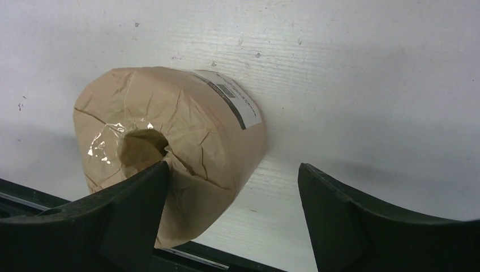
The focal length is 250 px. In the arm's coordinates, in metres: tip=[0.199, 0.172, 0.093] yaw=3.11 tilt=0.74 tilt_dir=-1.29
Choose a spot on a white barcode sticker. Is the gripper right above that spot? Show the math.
White barcode sticker: pixel (244, 107)
Where the gripper would land: (233, 165)
Error right in the picture ≈ -0.003 m
Error up in the picture ≈ 0.033 m
Picture right, in the arm's axes = (cos(yaw), sin(yaw)) = (cos(3.11), sin(3.11)) = (-1.000, 0.032)
Picture up, in the arm's axes = (-sin(yaw), cos(yaw)) = (-0.032, -1.000)
Move = error right * picture right + error up * picture up = -0.003 * (-1.000, 0.032) + 0.033 * (-0.032, -1.000) = (0.002, -0.033) m
Goal = tip + move = (0.199, 0.172) + (0.002, -0.033) = (0.201, 0.139) m
Distance to move = sqrt(0.002^2 + (-0.033)^2) = 0.033 m
Lined up (within 0.02 m)? 0.033 >= 0.02, so no
